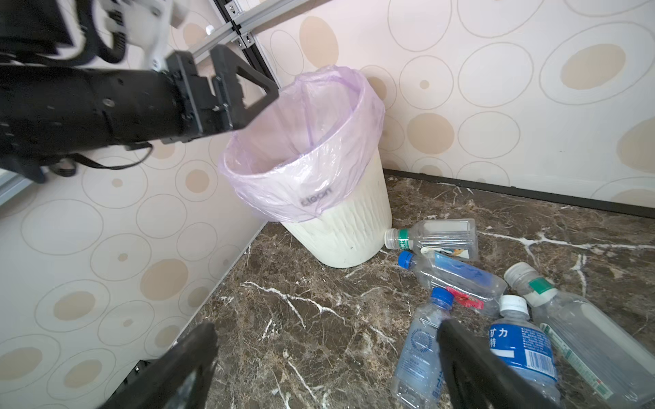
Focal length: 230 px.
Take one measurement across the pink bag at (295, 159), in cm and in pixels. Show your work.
True size ≈ 25.1 cm
Edges: (247, 203), (373, 90)
Size in the image = sqrt((373 - 247)^2 + (203 - 90)^2) = 169 px
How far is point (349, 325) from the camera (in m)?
0.431
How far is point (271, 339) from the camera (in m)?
0.476
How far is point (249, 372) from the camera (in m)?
0.452
